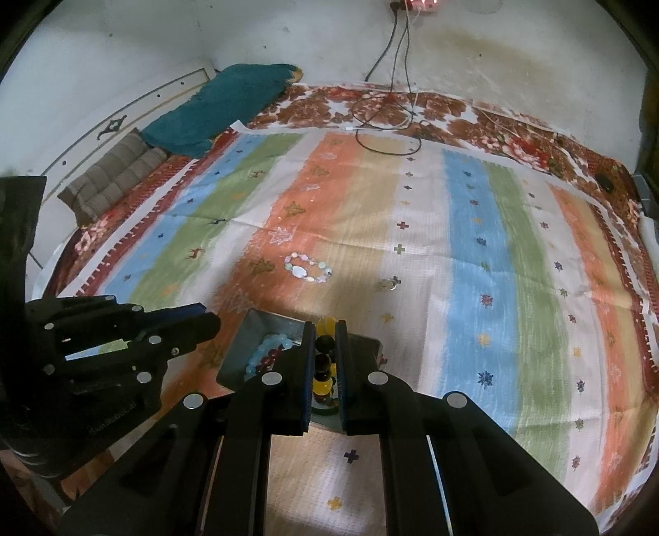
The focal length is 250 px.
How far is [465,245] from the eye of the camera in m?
0.369

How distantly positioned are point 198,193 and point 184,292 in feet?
0.942

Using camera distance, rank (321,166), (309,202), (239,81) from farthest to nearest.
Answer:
(239,81) > (321,166) > (309,202)

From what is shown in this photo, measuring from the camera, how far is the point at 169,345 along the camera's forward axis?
108mm

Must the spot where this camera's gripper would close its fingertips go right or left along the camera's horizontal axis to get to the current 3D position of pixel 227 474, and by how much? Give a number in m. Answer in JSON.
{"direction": "left", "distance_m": 0.025}

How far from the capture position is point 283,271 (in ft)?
1.191

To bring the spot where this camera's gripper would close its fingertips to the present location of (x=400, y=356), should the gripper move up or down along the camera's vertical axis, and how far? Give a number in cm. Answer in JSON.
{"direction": "down", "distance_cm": 6.5}

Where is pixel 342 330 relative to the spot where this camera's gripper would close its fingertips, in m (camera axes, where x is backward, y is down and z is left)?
(0.014, -0.009, -0.005)

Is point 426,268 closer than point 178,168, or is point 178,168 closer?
point 426,268

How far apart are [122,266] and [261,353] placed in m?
0.372

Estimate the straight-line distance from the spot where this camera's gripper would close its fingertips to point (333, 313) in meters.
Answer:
0.191

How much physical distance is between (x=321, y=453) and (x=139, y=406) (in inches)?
8.31

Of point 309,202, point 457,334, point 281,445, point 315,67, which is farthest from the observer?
point 315,67

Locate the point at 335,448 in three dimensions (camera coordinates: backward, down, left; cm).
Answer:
(-21.5, 18.5, -0.7)

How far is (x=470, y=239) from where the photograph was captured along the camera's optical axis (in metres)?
0.376

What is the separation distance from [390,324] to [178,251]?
381 mm

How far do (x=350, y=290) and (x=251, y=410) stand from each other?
28.1 centimetres

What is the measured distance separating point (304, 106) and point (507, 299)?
2.808 ft

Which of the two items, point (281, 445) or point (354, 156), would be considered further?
point (354, 156)

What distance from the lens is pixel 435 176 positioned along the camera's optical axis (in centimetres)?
49.3

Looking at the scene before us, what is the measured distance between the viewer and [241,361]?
0.251 meters

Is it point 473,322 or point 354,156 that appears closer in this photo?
point 473,322

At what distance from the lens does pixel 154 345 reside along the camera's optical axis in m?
0.097

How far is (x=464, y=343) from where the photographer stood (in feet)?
0.901

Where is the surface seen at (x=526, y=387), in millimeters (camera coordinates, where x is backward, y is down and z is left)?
(-223, 150, -252)

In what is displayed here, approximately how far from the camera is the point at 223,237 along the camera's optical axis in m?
0.412

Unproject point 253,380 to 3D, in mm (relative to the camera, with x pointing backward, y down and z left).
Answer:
(-77, 37, 25)
